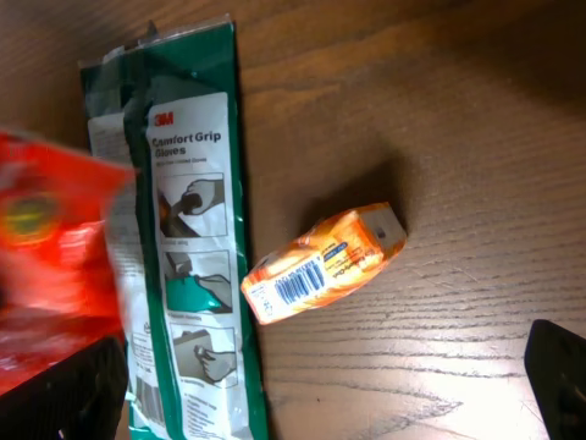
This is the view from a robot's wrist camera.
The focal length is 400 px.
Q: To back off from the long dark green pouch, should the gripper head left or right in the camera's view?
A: right
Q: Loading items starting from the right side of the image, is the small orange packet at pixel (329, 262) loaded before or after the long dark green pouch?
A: before
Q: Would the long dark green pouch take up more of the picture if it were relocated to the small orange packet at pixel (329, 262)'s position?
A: yes
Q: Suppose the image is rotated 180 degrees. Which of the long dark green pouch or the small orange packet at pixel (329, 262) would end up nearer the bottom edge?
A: the long dark green pouch
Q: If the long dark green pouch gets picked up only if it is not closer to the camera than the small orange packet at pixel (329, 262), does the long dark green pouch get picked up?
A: yes
